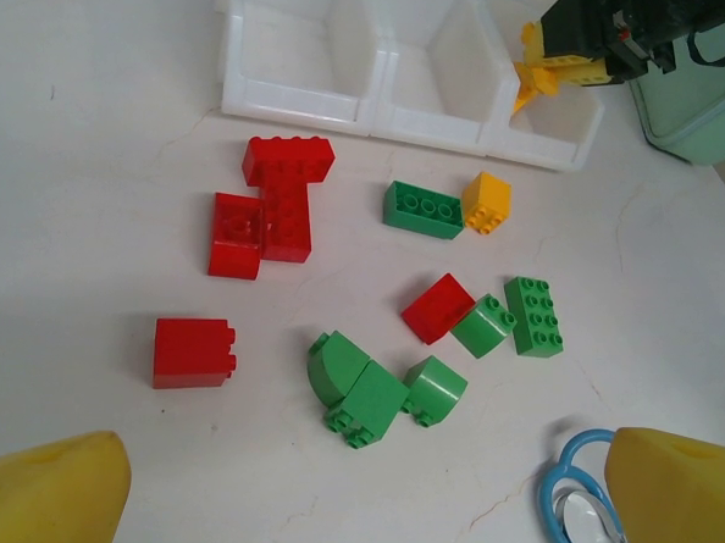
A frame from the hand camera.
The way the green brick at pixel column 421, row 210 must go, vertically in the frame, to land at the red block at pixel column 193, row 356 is down.
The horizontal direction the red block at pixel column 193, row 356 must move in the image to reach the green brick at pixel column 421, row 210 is right.
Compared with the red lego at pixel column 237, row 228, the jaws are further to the right in the image.
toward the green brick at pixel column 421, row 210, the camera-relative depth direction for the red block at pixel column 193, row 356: farther
